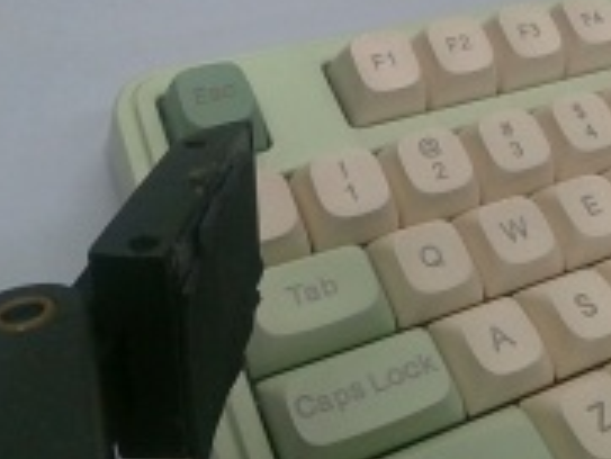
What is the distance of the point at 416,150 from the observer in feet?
0.48

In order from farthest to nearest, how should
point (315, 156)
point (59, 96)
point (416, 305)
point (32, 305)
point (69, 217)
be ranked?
point (59, 96), point (69, 217), point (315, 156), point (416, 305), point (32, 305)

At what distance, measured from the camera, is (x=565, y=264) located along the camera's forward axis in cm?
14.3

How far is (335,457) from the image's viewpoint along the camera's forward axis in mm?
118

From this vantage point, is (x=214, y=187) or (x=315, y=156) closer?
(x=214, y=187)

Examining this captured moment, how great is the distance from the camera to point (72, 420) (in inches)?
2.38

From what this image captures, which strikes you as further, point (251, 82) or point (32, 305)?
point (251, 82)

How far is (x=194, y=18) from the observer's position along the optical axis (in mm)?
218

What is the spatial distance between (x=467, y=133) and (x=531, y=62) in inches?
1.08

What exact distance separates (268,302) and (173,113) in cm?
4.6

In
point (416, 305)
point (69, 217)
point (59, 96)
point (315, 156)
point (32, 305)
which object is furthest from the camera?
point (59, 96)

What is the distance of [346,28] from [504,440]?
140 millimetres

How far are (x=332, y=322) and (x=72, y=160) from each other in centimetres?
9.1

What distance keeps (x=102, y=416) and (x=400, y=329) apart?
8.0 centimetres

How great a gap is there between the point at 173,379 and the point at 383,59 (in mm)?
100

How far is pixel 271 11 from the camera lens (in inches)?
8.72

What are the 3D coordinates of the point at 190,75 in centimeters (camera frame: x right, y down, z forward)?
(-2.3, -3.1, 14.8)

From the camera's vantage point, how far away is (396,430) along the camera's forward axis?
0.12 meters

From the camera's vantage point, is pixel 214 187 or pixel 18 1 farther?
pixel 18 1

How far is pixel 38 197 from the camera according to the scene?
0.18 metres

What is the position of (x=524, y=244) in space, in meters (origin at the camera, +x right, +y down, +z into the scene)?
(0.043, 0.003, 0.140)

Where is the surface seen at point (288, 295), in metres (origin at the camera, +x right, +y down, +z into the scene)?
(-0.003, 0.011, 0.129)

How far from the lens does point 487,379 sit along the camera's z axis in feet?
0.41
